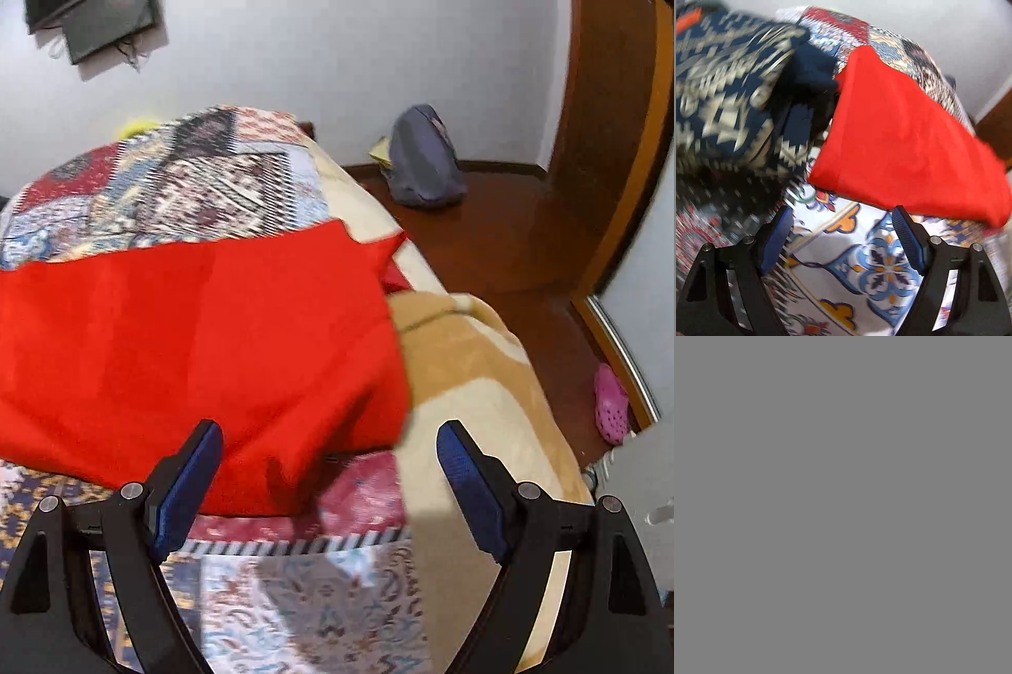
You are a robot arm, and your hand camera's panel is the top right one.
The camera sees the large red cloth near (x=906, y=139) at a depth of 19 centimetres.
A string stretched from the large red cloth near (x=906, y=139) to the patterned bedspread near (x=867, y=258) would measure 15 centimetres.
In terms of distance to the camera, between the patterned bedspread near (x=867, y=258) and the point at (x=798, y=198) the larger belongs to the point at (x=798, y=198).
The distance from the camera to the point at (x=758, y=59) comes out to 7 centimetres.
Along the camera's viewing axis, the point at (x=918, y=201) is 16 centimetres out.
